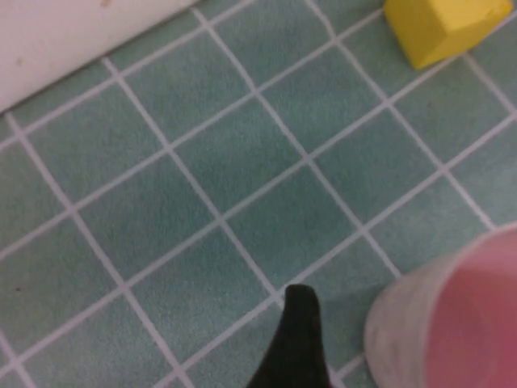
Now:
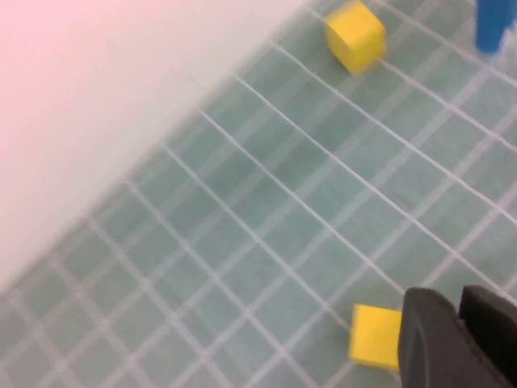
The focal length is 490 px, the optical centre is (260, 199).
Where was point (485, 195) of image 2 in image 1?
out of view
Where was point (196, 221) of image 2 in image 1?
[61, 294]
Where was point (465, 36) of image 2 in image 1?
out of view
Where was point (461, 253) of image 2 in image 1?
out of view
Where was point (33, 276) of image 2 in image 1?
out of view
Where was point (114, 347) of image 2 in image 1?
out of view
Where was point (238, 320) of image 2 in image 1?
out of view
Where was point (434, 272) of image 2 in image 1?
out of view
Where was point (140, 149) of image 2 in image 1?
out of view
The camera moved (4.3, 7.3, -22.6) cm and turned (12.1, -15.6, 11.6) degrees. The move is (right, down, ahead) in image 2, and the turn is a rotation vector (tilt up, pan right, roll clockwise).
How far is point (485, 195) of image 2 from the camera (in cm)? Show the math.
In image 1: out of view, so can't triangulate
Depth ≈ 38.4 cm
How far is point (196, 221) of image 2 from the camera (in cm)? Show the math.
In image 1: (61, 294)
Lens distortion: small
Corrected for the turn = (61, 294) rotated by (-12.1, 15.6, -11.6) degrees = (228, 423)
Parallax in y = 423 - 221 = 202 px
Pixels from centre = 423 - 199 = 224 px
Depth = (focal length · move down - pixels from centre · move ahead) / parallax = (490 · 7.3 - 224 · (-22.6)) / 202 = (3577 - (-5062.4)) / 202 = 8639.4 / 202 = 42.8 cm
